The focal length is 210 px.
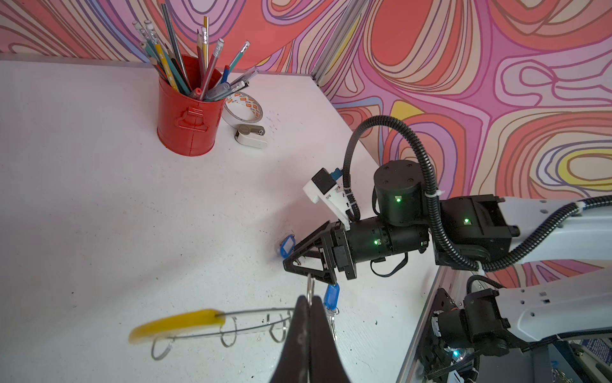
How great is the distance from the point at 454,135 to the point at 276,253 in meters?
0.582

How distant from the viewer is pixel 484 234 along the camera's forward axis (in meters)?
0.246

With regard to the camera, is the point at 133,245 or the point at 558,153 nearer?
the point at 133,245

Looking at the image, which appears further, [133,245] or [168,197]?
[168,197]

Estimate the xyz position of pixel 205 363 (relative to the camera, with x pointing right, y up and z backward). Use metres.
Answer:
(-0.121, -0.193, -0.252)

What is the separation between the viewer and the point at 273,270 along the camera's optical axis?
0.350 meters

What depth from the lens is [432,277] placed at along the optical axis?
554 millimetres

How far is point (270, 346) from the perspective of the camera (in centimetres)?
29.4

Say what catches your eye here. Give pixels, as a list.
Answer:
- keyring (331,297)

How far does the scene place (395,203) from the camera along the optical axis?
0.840ft

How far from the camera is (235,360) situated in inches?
10.52

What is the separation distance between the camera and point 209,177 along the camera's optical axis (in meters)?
0.374

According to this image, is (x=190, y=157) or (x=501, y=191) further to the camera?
(x=501, y=191)

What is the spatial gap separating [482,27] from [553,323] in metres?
0.587

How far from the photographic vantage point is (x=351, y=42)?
73.0 centimetres

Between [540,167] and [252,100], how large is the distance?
70.7 cm

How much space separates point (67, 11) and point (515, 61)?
0.871 meters

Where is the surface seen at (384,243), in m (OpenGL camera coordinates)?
(0.106, -0.071, -0.295)
